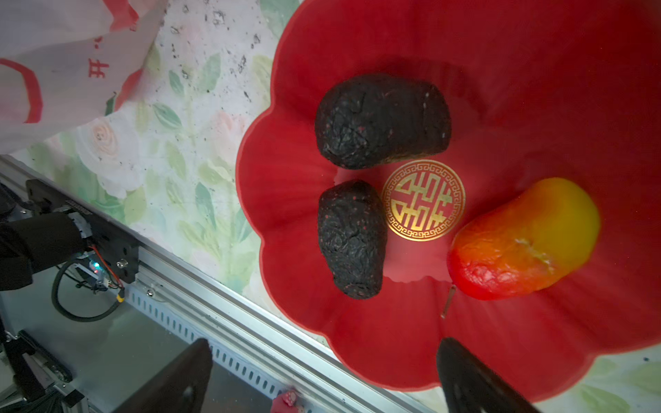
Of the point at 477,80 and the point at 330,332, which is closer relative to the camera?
the point at 477,80

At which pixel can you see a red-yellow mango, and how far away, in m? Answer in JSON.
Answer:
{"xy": [524, 239], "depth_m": 0.128}

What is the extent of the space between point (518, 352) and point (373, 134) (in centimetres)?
16.5

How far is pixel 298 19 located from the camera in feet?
0.411

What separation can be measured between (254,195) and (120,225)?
0.252 metres

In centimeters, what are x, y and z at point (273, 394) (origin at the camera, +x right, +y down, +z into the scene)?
(-7.4, 22.9, 29.3)

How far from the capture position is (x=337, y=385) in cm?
26.0

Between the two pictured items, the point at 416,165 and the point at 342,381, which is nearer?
the point at 416,165

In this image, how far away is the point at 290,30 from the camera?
0.127 meters

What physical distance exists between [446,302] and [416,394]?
0.119 m

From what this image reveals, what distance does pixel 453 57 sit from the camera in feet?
0.464

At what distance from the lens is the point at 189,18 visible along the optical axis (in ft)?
0.638

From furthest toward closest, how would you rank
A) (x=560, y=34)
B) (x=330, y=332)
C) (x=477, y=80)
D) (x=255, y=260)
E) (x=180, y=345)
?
(x=180, y=345) > (x=255, y=260) > (x=330, y=332) > (x=477, y=80) > (x=560, y=34)

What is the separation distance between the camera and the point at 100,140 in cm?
26.3

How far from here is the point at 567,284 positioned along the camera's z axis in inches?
5.78

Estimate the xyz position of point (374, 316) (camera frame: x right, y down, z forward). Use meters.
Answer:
(0.037, 0.086, 0.192)

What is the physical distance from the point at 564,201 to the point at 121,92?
333mm

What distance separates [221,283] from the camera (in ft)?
0.884

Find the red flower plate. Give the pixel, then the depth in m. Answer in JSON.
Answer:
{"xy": [537, 71], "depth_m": 0.127}
